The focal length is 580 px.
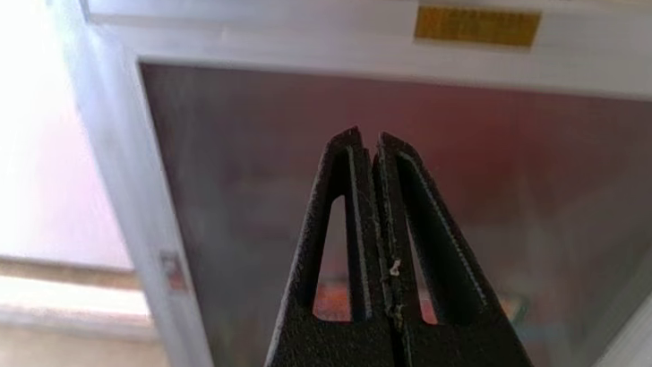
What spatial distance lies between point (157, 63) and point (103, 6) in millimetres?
63

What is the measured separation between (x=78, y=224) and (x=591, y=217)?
2.813 feet

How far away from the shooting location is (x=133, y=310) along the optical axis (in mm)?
1209

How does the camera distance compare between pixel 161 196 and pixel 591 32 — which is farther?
pixel 161 196

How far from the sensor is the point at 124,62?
0.504 meters

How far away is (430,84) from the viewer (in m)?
0.488

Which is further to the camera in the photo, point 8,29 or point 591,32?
point 8,29

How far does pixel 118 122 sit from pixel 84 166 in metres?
0.429

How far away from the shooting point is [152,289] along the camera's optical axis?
0.776 m

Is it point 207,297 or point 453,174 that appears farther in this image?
point 207,297

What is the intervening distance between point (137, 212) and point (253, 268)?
0.509 ft

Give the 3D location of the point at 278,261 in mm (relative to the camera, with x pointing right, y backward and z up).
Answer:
(-56, -708, -94)

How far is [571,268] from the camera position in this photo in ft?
2.149

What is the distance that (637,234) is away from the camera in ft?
1.979

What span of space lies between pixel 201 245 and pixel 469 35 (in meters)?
0.403

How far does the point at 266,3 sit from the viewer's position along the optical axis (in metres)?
0.447

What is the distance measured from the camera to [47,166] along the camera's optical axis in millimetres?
950

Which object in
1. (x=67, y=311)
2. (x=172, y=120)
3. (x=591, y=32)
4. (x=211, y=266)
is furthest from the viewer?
(x=67, y=311)

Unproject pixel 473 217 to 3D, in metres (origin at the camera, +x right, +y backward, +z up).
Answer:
(0.152, -0.607, -0.034)

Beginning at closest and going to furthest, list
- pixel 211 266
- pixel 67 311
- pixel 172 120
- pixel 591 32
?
pixel 591 32, pixel 172 120, pixel 211 266, pixel 67 311

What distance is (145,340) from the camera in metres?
1.278

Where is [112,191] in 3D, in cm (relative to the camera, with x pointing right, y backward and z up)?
(-23.1, -63.5, -0.8)

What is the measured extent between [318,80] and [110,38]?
17.8cm
